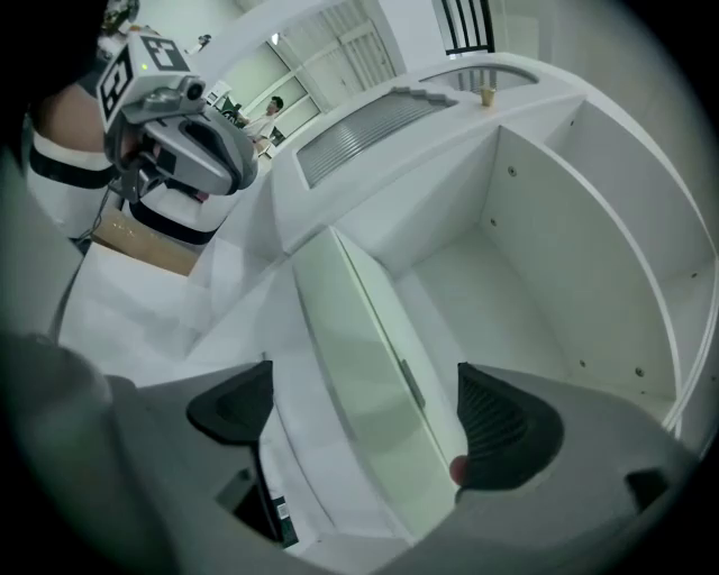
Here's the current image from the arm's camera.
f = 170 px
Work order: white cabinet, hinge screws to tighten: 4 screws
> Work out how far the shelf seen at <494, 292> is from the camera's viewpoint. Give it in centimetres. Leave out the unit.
29.0
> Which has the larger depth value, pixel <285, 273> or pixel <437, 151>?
pixel <285, 273>
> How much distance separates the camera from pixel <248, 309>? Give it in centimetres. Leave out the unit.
25.8
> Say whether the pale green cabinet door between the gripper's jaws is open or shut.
It is open.
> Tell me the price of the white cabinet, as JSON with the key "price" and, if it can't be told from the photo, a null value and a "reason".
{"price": null, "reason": "The photo doesn't show what the cabinet cost."}
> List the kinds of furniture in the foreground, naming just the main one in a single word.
Cabinet
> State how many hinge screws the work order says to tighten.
The work order says to tighten 4 screws.
